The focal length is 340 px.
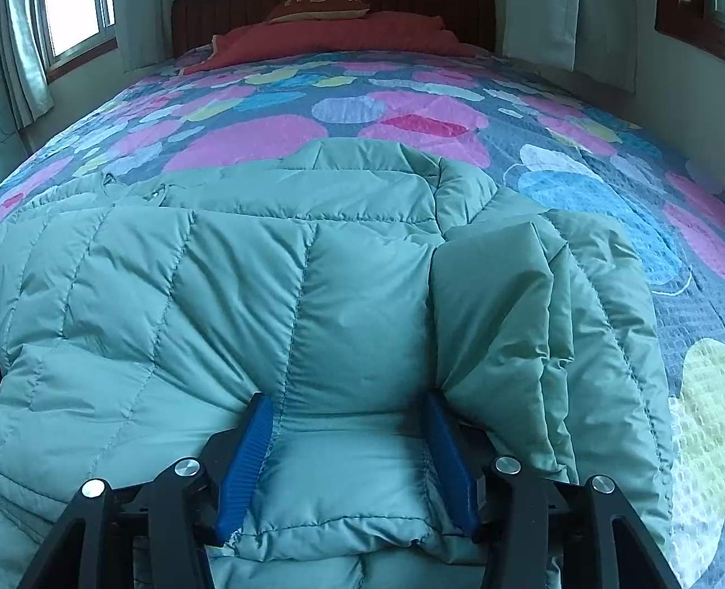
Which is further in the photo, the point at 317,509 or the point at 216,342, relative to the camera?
the point at 216,342

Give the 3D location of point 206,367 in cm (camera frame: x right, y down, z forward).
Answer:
(-5.4, 2.4, 10.7)

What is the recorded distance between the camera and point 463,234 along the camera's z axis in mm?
149

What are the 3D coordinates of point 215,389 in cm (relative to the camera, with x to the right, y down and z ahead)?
(-5.0, 3.2, 10.4)

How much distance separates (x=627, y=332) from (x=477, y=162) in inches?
7.50

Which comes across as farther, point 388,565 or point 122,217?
point 122,217

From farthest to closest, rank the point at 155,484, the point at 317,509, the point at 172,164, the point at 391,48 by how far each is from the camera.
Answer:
the point at 391,48 > the point at 172,164 > the point at 317,509 > the point at 155,484

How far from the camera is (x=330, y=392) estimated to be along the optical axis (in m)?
0.107

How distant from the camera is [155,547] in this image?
0.040 meters

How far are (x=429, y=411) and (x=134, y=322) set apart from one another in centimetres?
11.1

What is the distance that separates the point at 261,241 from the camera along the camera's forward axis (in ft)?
0.403

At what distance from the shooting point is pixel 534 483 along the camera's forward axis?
6.2 centimetres

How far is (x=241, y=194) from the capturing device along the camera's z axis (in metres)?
0.177

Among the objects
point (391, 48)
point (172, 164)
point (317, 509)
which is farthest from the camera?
point (391, 48)

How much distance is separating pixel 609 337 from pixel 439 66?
2.480 ft

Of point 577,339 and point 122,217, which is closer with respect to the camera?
point 577,339

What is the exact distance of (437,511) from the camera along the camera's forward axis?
0.257 ft

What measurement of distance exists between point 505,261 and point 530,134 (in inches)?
11.63

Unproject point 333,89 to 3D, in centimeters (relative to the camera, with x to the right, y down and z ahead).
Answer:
(-3.8, -28.9, 41.6)

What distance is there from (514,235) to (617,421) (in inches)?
3.01

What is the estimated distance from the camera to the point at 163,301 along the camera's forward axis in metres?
0.113

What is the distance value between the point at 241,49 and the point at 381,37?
46.2 centimetres

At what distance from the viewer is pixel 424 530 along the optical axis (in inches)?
2.90
